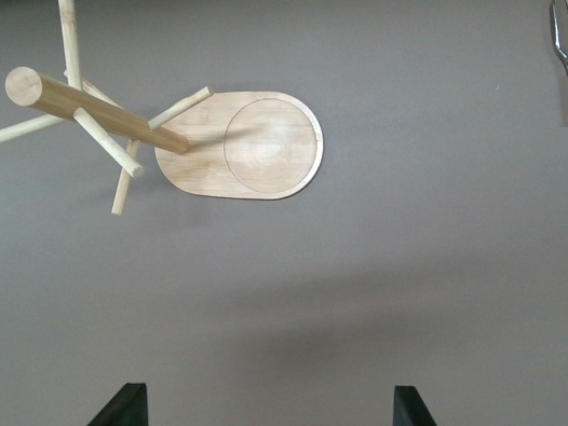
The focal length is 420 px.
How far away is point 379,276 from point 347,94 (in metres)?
0.239

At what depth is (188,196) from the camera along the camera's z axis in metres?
0.565

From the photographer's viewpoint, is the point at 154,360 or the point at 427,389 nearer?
the point at 427,389

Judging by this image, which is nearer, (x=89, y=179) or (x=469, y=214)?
(x=469, y=214)

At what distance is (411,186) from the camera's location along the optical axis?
1.753ft

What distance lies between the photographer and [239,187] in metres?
0.549

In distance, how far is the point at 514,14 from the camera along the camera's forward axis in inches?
20.24

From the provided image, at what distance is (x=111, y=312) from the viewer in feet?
1.910

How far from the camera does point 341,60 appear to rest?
1.764 ft

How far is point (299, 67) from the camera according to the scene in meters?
0.543

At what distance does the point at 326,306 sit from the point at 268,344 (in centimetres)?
9.5

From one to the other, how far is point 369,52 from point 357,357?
15.64 inches

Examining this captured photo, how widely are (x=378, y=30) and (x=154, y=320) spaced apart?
0.483 m

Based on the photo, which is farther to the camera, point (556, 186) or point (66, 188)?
point (66, 188)

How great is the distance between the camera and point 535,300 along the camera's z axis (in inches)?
20.60

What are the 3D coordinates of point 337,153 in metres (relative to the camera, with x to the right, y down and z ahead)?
(0.069, -0.076, 0.542)

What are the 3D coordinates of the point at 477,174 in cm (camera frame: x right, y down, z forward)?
(24.6, -4.9, 52.5)

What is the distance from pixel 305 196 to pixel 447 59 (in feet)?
0.810

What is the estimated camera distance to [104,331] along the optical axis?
584mm

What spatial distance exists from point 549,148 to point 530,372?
29.2 centimetres

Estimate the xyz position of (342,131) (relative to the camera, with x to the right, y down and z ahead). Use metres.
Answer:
(0.076, -0.105, 0.541)
